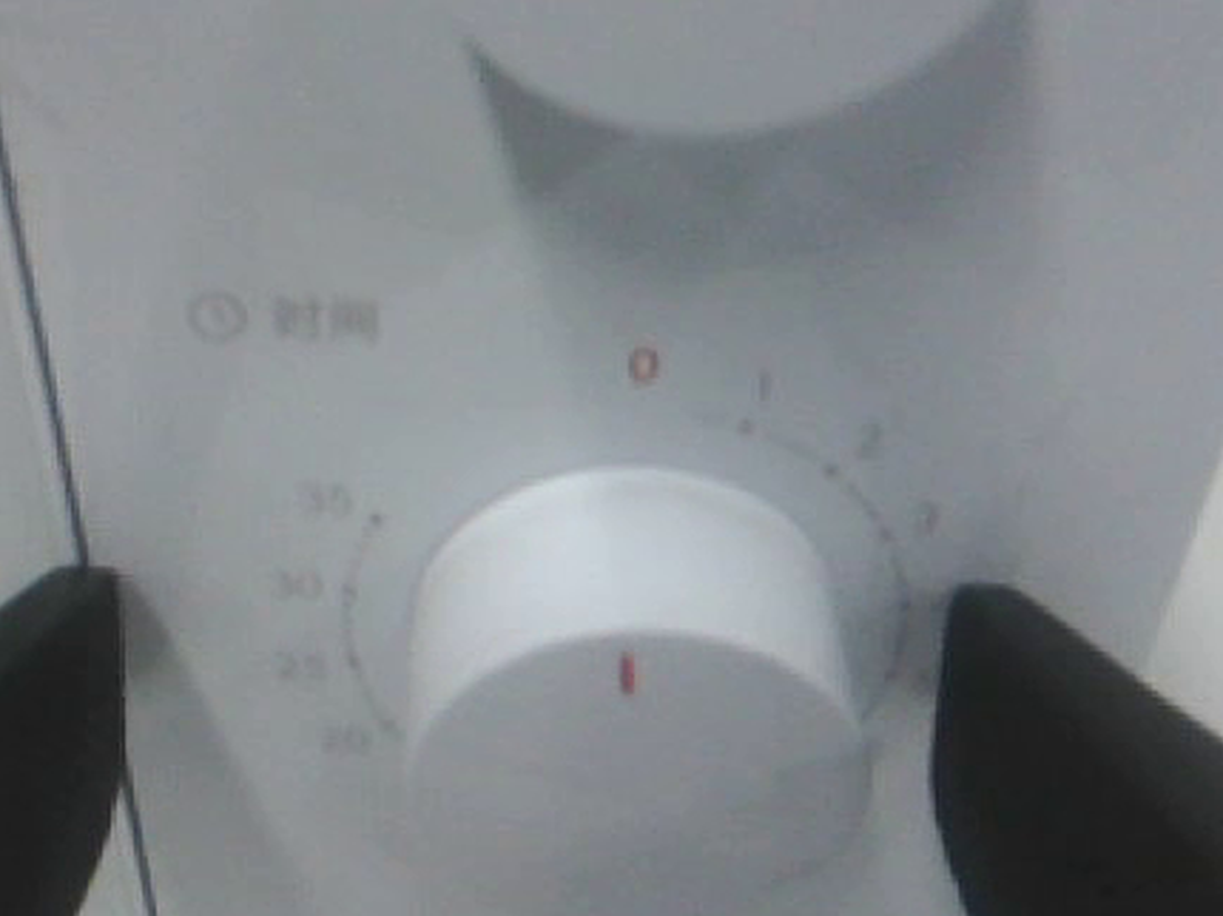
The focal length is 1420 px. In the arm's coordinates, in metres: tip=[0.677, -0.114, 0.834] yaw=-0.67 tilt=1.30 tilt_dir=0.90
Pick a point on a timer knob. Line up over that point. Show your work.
Timer knob: pixel (629, 681)
Where the gripper would land: (546, 676)
Offset right in the picture ≈ 0.005 m
Offset up in the picture ≈ -0.011 m
Picture right, in the arm's axes = (cos(yaw), sin(yaw)) = (cos(-0.67), sin(-0.67)) = (0.784, -0.621)
Picture up, in the arm's axes = (-sin(yaw), cos(yaw)) = (0.621, 0.784)
Move = offset right × picture right + offset up × picture up = 0.005 × (0.784, -0.621) + (-0.011) × (0.621, 0.784) = (-0.003, -0.012) m
Goal = tip + move = (0.677, -0.114) + (-0.003, -0.012) = (0.674, -0.126) m
Distance to move = √((-0.003)² + (-0.012)²) = 0.012 m
Lined up already (within 0.02 m)? 0.012 < 0.02, so yes
